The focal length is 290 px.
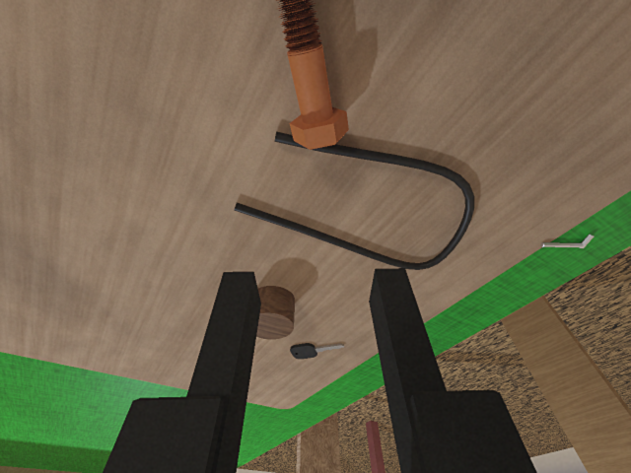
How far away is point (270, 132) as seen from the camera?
160 mm

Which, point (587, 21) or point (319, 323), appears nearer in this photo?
point (587, 21)

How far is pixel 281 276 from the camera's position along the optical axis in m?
0.238

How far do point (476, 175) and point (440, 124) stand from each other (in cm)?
4.5

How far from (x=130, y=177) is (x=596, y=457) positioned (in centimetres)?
142.5

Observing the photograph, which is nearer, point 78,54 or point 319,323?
point 78,54

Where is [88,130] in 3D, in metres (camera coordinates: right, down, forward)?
(-0.124, -0.058, 0.158)

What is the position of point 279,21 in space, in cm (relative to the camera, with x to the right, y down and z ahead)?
(-1.6, -9.5, 12.7)

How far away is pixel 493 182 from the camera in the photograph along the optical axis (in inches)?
7.19

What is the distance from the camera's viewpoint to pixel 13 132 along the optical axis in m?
0.158

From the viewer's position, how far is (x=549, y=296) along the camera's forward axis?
1.426 m

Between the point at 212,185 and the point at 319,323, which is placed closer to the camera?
the point at 212,185

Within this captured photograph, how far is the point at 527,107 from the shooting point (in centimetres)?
15.3

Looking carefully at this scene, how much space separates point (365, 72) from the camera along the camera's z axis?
0.141 meters

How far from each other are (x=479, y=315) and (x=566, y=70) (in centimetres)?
21.4

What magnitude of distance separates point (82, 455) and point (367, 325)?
0.711 meters

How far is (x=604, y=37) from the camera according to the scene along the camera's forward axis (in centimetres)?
13.3

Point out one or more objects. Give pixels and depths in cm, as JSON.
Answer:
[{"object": "cylinder", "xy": [275, 312], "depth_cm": 22.7}, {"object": "bolt", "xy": [310, 79], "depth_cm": 12.4}, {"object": "hex key", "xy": [569, 244], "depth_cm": 21.6}]
